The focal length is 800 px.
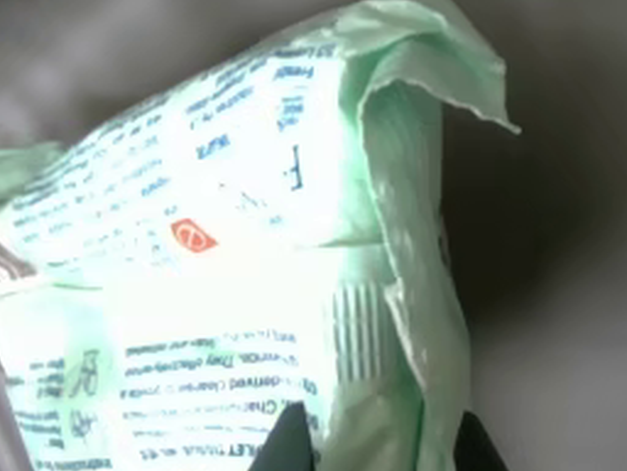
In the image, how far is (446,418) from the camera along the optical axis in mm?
78

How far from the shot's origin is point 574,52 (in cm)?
12.8

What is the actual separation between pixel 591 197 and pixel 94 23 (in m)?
0.104

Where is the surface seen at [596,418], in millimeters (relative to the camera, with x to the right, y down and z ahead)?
(50, 32, 138)

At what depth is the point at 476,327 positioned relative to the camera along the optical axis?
0.477 ft

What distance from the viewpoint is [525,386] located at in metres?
0.143

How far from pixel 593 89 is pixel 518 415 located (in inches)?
2.36

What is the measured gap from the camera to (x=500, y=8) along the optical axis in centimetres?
13.2

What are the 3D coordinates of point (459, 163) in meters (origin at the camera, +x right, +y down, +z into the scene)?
(0.026, -0.013, 0.141)

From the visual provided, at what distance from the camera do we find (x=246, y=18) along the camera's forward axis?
0.504 feet

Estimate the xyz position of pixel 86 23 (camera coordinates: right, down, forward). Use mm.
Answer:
(-46, -44, 164)

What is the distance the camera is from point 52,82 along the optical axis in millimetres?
173

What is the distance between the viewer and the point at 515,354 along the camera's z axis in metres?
0.143

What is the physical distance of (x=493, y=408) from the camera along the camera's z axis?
147mm
